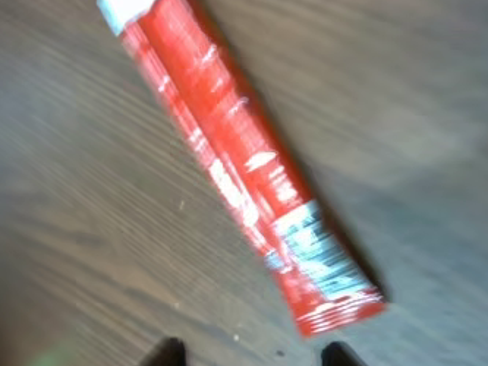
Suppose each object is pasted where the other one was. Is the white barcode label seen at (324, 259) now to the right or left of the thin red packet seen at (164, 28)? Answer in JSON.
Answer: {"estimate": "left"}
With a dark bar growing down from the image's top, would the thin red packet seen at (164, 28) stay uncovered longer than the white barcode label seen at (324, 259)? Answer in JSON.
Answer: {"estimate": "no"}
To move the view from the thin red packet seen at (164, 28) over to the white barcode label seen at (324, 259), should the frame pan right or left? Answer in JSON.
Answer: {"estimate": "right"}
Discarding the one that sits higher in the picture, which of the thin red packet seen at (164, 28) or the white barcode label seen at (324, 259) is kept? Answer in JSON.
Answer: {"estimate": "the white barcode label"}
